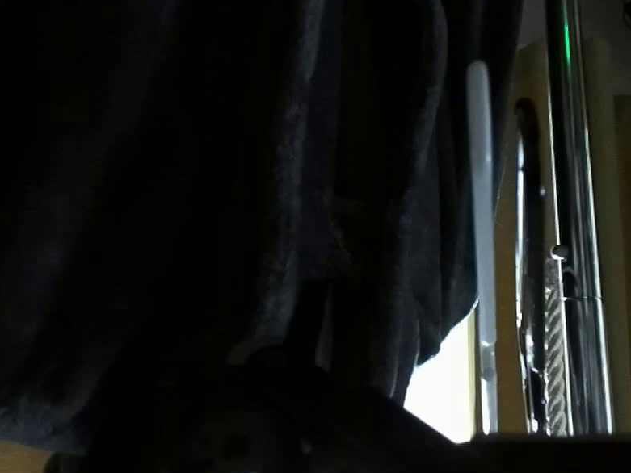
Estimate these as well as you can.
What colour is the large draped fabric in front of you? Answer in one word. Black
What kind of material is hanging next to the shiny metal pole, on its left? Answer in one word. Fabric
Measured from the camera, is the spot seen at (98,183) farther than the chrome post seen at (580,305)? No.
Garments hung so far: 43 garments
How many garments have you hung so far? You have hung 43 garments so far.
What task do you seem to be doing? Handling hanging cloth
